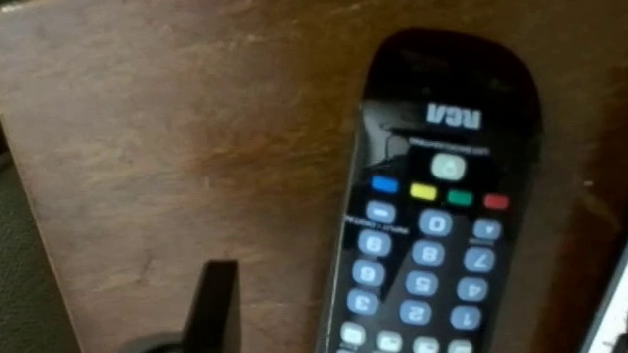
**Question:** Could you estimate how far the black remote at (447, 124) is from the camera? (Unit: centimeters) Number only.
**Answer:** 18.7

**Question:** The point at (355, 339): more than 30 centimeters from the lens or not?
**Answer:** No.

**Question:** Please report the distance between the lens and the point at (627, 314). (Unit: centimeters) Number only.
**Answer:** 20.5

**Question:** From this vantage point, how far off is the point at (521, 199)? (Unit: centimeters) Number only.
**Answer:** 19.3

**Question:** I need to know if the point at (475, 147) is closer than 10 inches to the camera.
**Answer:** Yes.

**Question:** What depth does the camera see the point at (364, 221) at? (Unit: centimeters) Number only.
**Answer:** 19.5

